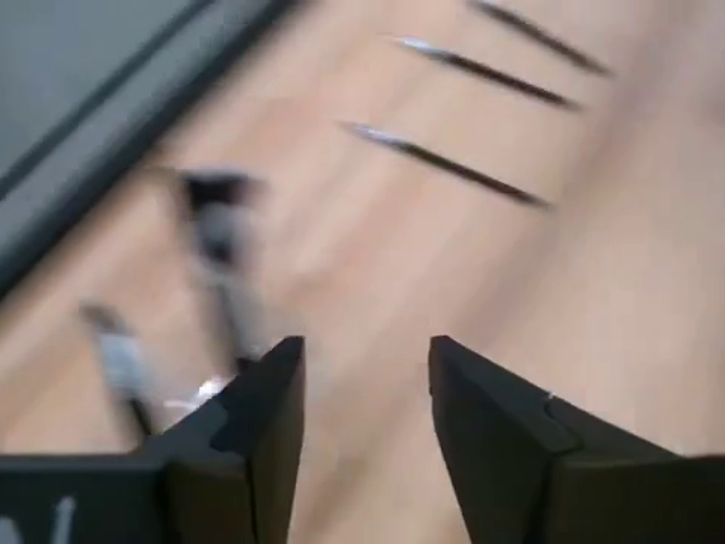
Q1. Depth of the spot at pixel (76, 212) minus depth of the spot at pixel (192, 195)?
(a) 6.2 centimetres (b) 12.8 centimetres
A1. b

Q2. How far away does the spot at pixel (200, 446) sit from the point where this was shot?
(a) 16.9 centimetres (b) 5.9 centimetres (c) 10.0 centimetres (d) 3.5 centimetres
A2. b

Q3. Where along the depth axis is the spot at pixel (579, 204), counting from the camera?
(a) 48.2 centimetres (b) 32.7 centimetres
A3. b

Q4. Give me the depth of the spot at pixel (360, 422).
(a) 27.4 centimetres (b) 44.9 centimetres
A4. a

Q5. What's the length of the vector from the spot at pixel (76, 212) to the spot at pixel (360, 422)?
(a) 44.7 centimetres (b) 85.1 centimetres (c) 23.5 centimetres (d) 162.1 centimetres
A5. c

